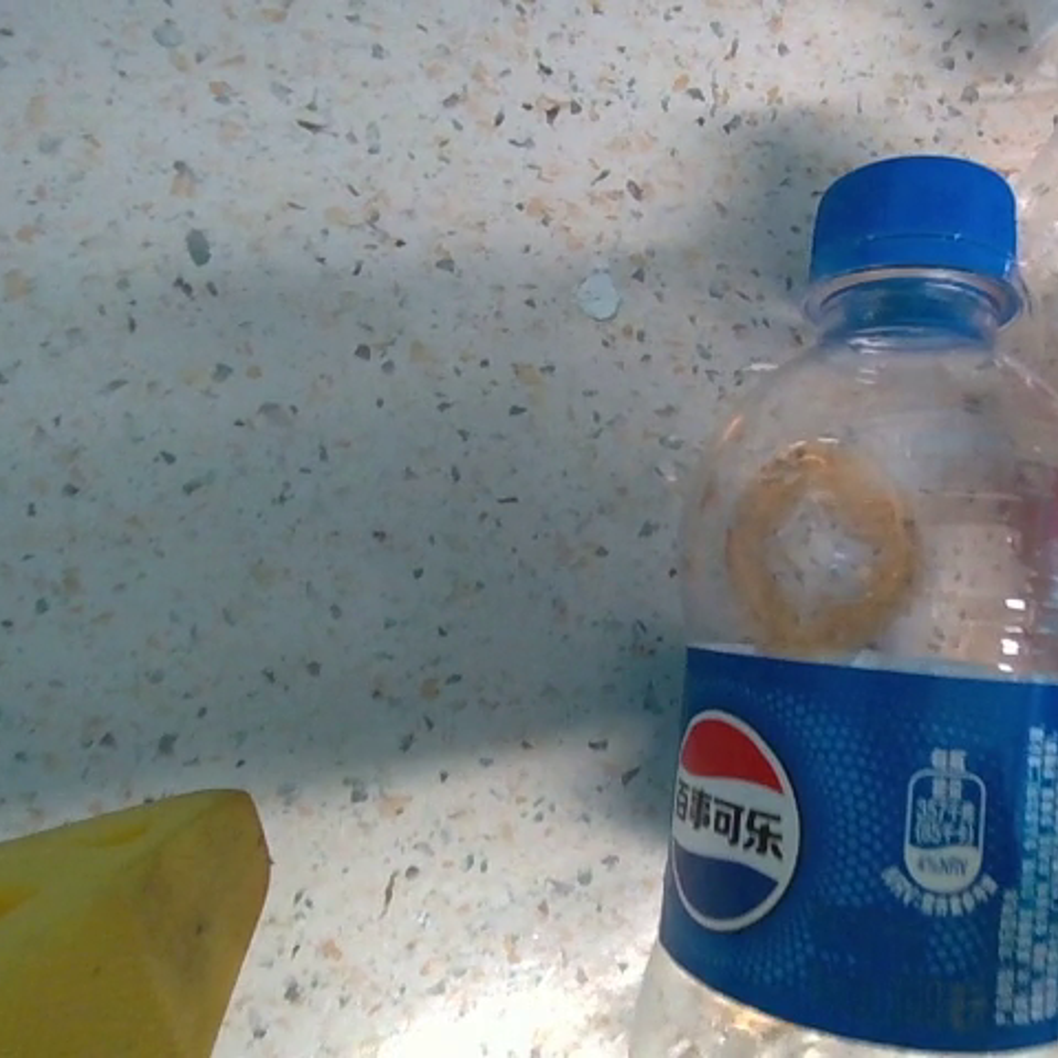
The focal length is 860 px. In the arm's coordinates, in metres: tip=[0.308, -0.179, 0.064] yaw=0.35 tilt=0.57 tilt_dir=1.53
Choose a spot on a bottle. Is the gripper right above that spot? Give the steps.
Bottle: pixel (893, 576)
Where the gripper would land: (592, 746)
Error right in the image ≈ 0.029 m
Error up in the image ≈ 0.029 m
Image right, in the arm's axes = (cos(yaw), sin(yaw)) = (cos(0.35), sin(0.35)) = (0.939, 0.343)
Image up, in the arm's axes = (-sin(yaw), cos(yaw)) = (-0.343, 0.939)
Move = error right × image right + error up × image up = 0.029 × (0.939, 0.343) + 0.029 × (-0.343, 0.939) = (0.017, 0.037) m
Goal = tip + move = (0.308, -0.179) + (0.017, 0.037) = (0.325, -0.142) m
Length of the move = √(0.017² + 0.037²) = 0.041 m
Lined up (within 0.02 m)? 0.041 ≥ 0.02, so no
